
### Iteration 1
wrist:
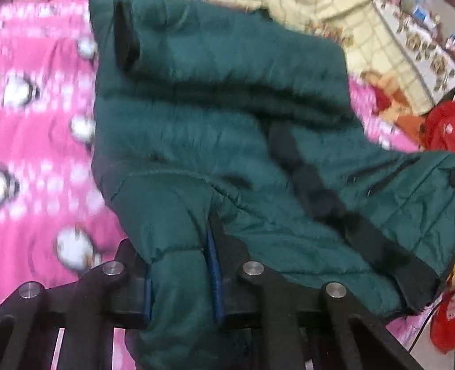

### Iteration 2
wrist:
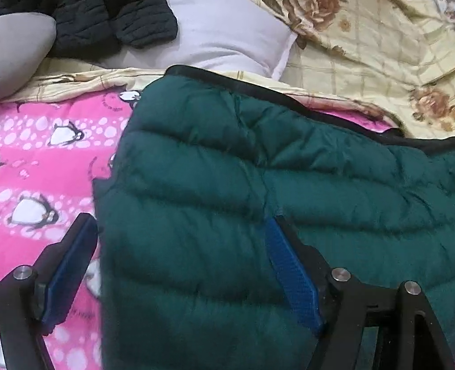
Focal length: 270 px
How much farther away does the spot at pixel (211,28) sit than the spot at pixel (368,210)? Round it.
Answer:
~13 in
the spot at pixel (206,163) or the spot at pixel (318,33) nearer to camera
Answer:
The spot at pixel (206,163)
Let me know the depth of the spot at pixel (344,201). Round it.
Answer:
~6 in
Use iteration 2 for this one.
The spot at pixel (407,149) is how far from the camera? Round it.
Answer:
~9 in
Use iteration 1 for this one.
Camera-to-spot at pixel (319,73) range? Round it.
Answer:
~16 in
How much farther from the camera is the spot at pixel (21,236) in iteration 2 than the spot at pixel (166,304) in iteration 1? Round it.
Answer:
4 in
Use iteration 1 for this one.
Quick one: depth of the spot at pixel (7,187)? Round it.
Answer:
~8 in
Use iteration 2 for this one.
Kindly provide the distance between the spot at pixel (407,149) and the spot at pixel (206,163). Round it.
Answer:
~8 in
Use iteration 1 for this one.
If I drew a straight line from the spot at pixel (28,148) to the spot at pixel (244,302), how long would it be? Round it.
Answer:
~10 in
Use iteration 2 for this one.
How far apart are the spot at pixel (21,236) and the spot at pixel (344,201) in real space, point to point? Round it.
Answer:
~10 in
